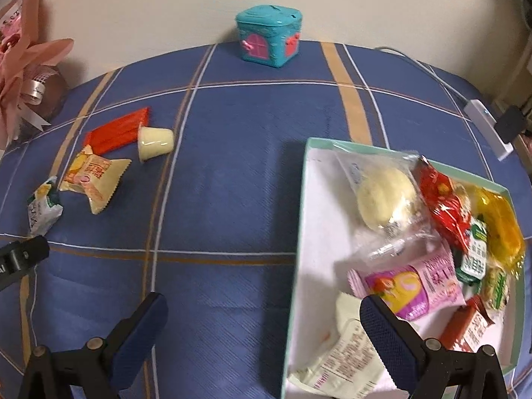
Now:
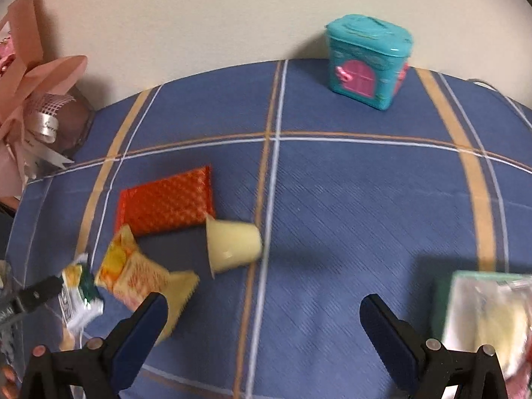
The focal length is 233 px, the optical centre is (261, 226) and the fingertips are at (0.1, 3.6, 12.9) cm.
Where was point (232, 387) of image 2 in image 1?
[145, 247]
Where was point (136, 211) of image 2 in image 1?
[97, 141]
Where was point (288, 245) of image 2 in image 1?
[192, 141]
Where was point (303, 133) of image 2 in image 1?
[214, 83]
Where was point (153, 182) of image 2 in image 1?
[110, 122]
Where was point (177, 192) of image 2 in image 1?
[125, 124]
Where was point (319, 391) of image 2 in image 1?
[208, 239]
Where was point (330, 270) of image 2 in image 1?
[220, 153]
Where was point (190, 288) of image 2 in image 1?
[124, 166]
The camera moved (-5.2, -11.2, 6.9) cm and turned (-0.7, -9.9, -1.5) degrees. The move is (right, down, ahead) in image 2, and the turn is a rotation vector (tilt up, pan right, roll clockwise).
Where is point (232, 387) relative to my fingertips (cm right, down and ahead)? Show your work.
Match in image 1: (145, 247)
Lens distortion: too large to triangulate
Depth ≈ 14.8 cm
Right of the camera ≈ -2.3 cm
Down from the camera ≈ 12.6 cm
From the fingertips = (right, down, depth) - fingertips = (-2.3, 12.6, 14.8) - (0.1, 3.6, 12.9) = (-2.4, 9.0, 1.9) cm
Would closing now pinch that exact spot? no
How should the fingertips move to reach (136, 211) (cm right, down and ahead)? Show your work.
Match in image 1: (97, 141)
Lens distortion: too large to triangulate
Depth ≈ 21.1 cm
Right of the camera ≈ -12.6 cm
Down from the camera ≈ -1.5 cm
From the fingertips = (right, down, depth) - fingertips = (-12.6, -1.5, 21.1) - (0.1, 3.6, 12.9) = (-12.7, -5.1, 8.2) cm
Would closing now pinch that exact spot? no
